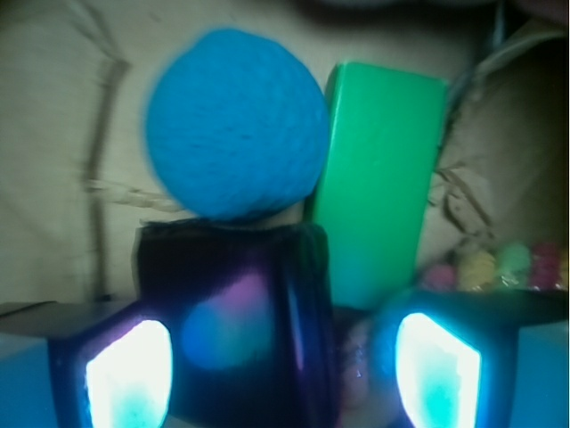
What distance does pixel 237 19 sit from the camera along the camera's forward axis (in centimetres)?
10.1

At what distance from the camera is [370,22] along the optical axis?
0.335 feet

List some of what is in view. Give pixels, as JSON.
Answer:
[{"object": "black box", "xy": [236, 321]}]

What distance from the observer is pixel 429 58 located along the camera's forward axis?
4.07 inches
